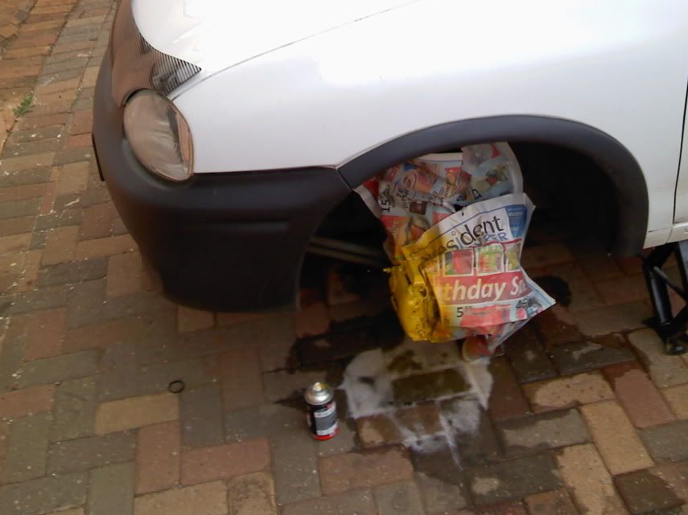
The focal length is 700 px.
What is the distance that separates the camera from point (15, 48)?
15.5ft

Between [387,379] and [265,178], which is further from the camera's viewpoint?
[387,379]

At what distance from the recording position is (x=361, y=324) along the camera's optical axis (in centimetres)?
260

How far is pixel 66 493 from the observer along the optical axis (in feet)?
7.11

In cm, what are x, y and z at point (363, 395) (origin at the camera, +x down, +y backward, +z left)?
(47, -236, -7)

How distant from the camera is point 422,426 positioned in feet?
7.37

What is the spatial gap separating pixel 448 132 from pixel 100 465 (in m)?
1.50

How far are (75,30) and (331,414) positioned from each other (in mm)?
3816

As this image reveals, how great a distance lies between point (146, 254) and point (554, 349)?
1.42 meters

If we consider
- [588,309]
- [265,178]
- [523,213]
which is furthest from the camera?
[588,309]

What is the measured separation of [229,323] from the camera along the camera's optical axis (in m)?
2.65

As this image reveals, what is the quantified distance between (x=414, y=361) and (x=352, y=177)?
89 cm

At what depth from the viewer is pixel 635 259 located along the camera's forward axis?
2.77 meters

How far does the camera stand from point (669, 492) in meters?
2.03

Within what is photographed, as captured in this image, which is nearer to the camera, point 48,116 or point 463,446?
point 463,446

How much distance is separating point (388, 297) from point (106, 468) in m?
1.15

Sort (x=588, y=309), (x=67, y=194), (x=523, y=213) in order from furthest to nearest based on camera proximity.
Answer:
(x=67, y=194) → (x=588, y=309) → (x=523, y=213)

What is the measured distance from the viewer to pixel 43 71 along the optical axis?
4.39 metres

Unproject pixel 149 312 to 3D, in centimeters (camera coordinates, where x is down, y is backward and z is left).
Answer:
(21, -272, 76)

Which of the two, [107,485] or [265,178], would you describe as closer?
[265,178]

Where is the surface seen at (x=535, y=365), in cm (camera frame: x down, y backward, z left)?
(38, -241, -66)

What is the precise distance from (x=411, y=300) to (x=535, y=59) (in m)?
0.82

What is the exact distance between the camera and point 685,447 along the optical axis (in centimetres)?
214
